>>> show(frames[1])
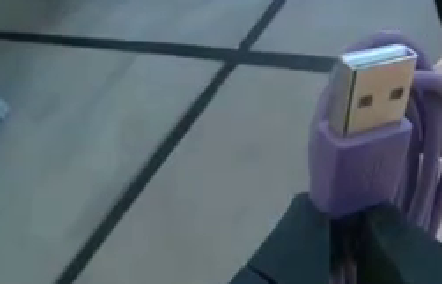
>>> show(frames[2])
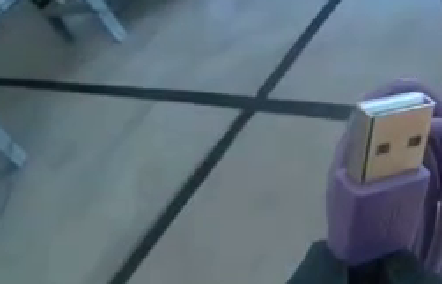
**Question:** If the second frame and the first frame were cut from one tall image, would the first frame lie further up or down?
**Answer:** Down

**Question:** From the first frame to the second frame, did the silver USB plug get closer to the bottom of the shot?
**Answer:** Yes

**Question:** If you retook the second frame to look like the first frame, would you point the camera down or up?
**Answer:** Down

